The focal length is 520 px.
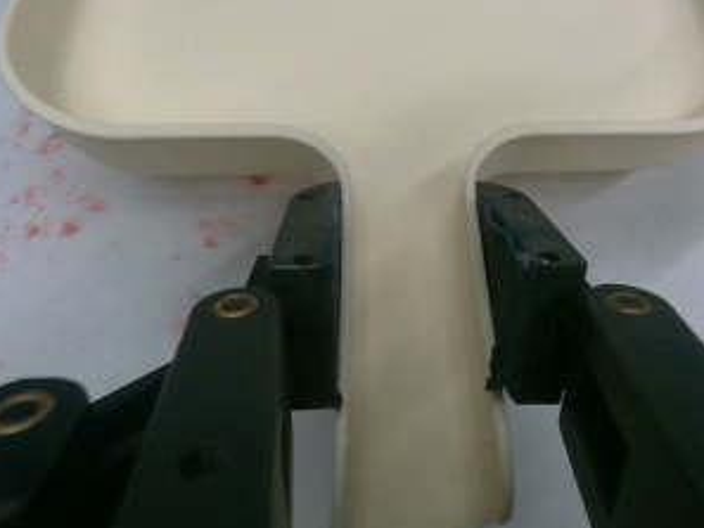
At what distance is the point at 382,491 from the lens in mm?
90

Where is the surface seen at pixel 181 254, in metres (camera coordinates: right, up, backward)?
(-0.046, 0.003, -0.141)

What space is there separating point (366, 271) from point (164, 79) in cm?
6.8

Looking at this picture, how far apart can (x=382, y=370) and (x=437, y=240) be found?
29mm

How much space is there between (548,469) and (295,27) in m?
0.125

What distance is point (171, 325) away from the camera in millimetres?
137

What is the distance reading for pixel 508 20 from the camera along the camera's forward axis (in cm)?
12.9

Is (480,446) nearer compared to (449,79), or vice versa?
(480,446)

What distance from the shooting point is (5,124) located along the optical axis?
0.515 feet

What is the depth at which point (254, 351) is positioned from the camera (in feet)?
0.201

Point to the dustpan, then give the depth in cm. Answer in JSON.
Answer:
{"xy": [399, 84], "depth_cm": 12.3}

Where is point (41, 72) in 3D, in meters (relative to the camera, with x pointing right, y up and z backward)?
(-0.066, 0.041, -0.113)

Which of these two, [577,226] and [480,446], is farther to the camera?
[577,226]

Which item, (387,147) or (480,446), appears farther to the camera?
(387,147)

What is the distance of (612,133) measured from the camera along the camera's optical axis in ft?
0.304

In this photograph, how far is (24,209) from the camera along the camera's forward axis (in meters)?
0.149

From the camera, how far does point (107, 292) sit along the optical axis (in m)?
0.141

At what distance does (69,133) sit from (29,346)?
7.1cm
